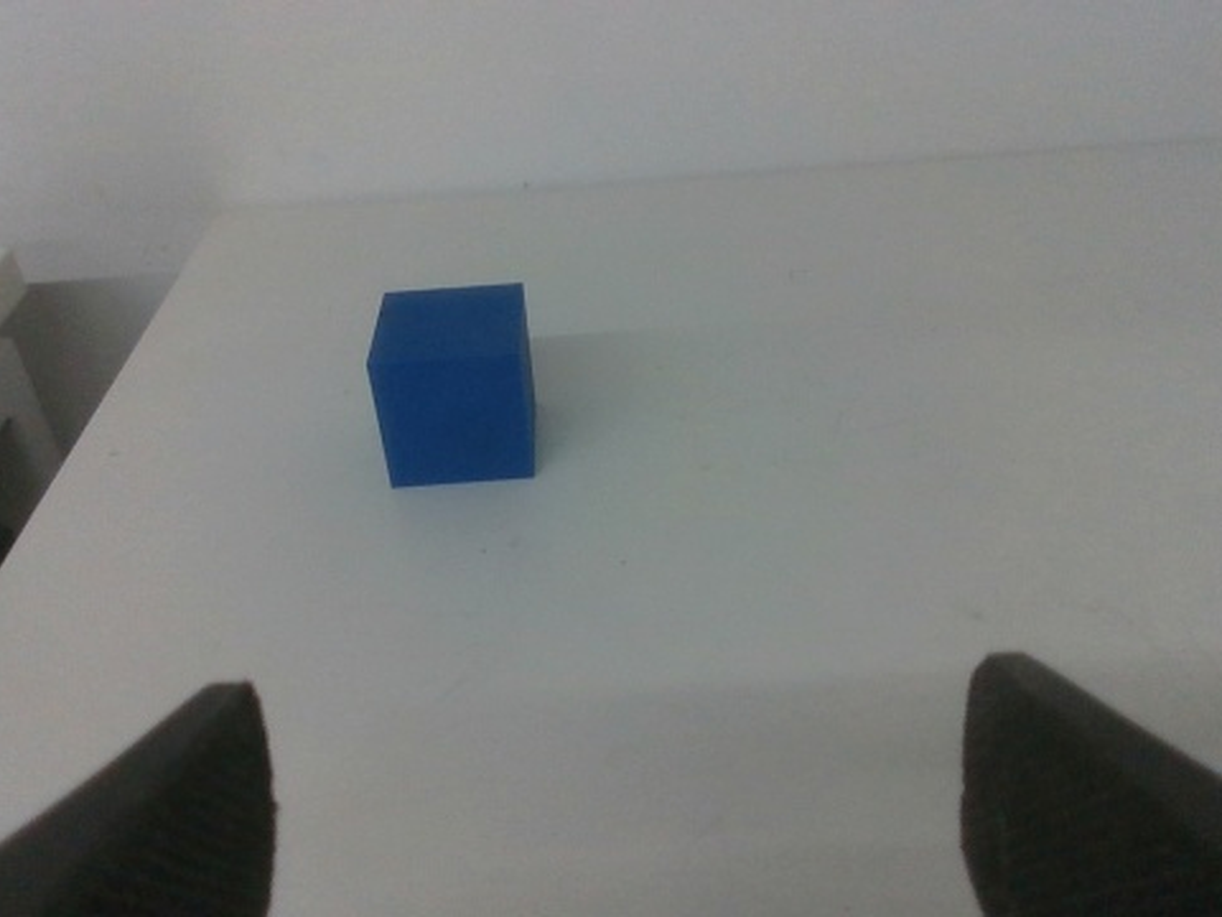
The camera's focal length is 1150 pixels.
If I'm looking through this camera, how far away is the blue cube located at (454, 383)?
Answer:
37 cm
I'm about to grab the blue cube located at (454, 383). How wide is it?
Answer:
5 cm
